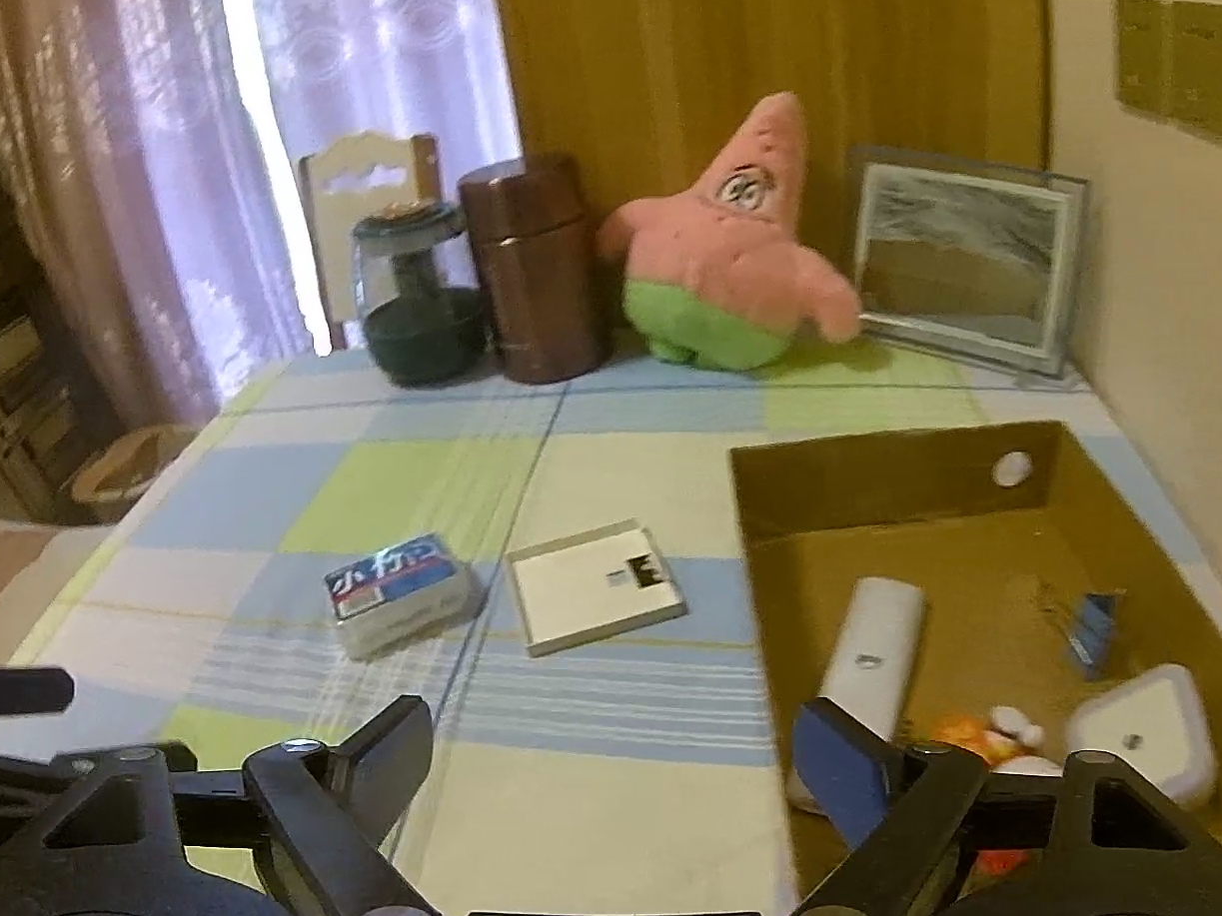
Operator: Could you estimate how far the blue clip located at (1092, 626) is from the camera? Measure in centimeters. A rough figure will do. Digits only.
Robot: 31
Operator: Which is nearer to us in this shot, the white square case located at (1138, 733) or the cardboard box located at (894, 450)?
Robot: white square case
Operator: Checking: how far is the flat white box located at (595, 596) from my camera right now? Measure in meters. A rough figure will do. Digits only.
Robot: 0.42
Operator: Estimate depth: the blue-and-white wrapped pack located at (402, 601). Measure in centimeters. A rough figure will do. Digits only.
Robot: 41
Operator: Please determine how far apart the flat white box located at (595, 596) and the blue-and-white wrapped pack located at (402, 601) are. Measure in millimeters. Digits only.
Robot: 110
